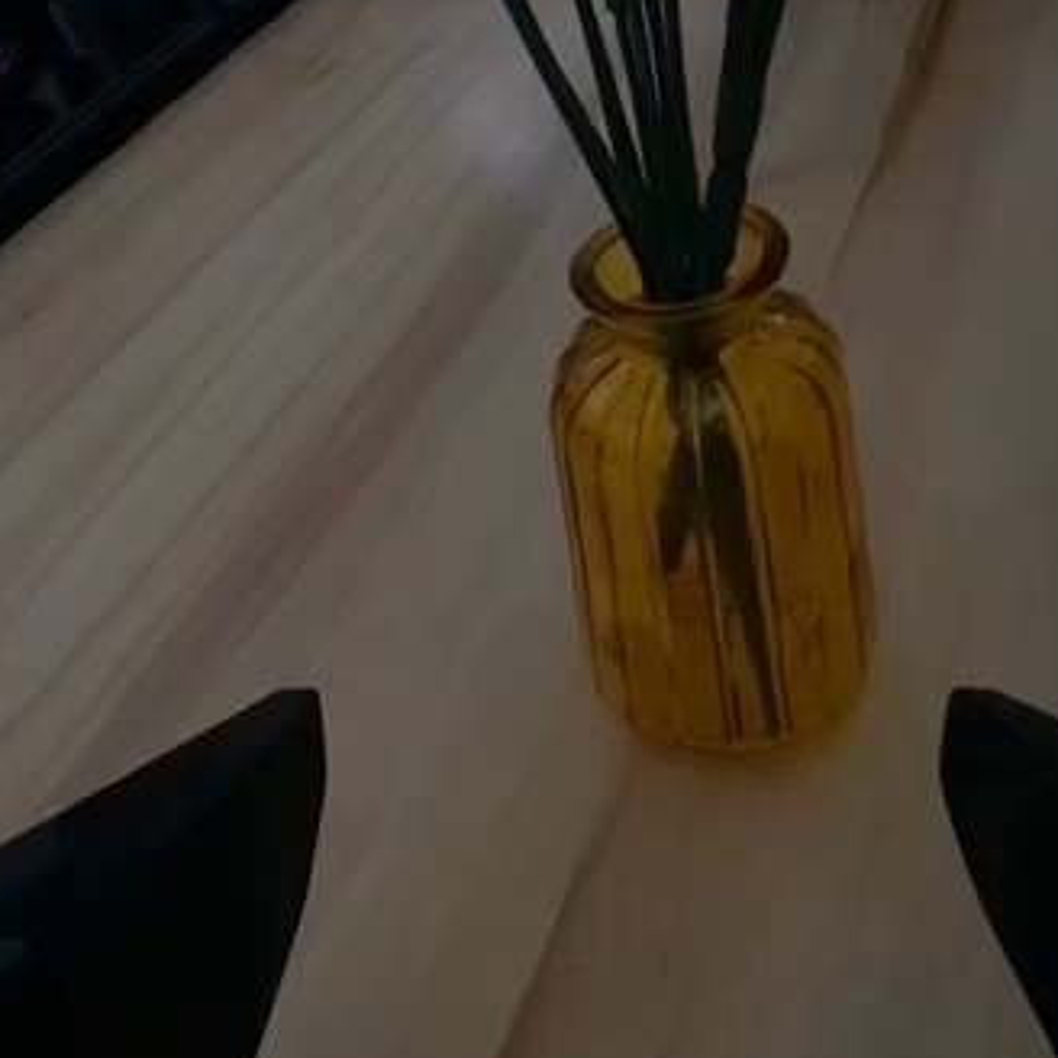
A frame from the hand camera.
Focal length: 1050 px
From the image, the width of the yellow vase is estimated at fifty-seven millimetres.
